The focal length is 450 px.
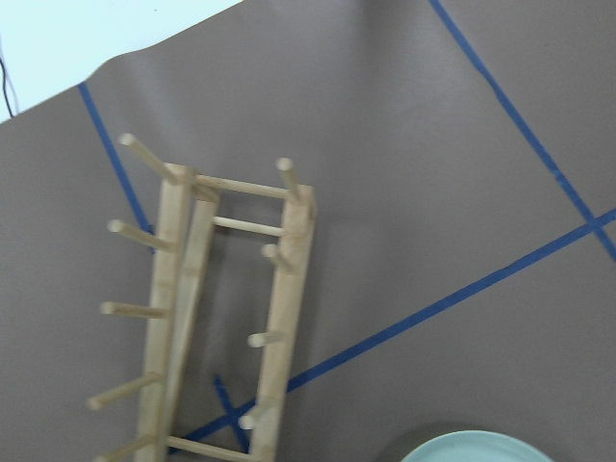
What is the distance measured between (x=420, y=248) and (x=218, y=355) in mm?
225

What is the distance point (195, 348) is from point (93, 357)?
10.5 centimetres

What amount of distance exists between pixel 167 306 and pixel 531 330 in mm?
345

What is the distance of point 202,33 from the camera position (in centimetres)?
50.9

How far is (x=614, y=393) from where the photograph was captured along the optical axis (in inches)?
16.08

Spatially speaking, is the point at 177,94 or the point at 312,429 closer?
the point at 312,429

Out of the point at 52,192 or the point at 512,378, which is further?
the point at 52,192

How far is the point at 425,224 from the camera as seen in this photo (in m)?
0.448

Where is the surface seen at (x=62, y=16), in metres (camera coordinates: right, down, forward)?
(-0.356, -0.313, 0.644)

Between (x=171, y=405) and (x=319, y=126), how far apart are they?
0.316 m

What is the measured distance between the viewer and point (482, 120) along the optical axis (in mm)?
464

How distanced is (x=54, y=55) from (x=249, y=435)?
1.892ft

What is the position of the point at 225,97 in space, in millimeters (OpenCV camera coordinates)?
(-91, -149, 492)

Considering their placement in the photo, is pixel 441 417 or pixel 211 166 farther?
pixel 211 166

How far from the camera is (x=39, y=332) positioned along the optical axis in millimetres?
457

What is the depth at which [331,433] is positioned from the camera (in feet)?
1.369

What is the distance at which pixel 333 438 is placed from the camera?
1.365 feet

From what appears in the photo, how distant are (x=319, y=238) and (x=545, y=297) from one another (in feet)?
0.737

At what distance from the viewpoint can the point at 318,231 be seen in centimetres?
45.5

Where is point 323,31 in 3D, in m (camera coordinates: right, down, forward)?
(0.018, -0.225, 0.498)

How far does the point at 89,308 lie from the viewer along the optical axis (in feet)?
1.504
